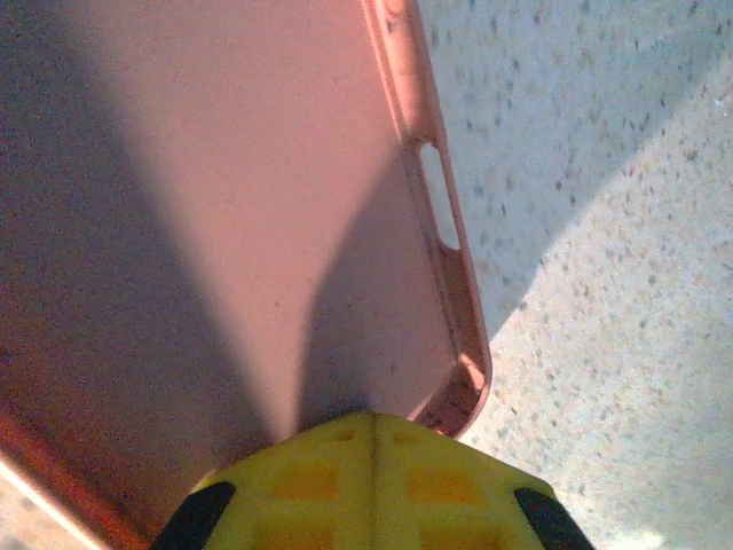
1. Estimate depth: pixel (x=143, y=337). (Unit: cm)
6.3
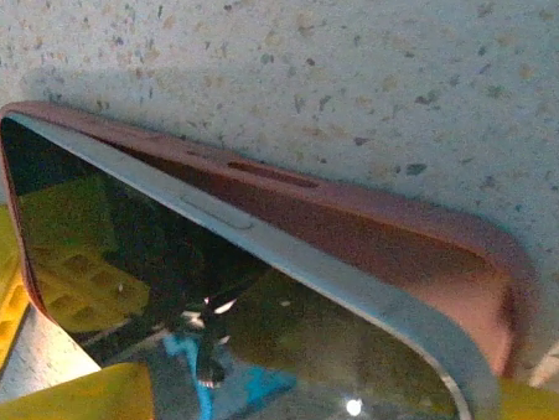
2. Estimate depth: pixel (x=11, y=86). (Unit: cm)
15.4
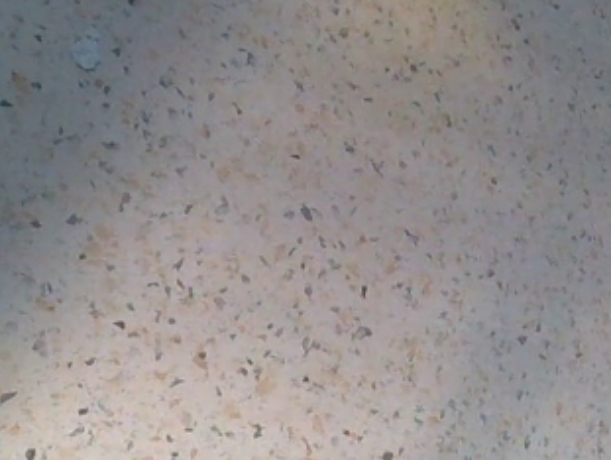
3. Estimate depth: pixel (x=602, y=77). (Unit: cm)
31.4
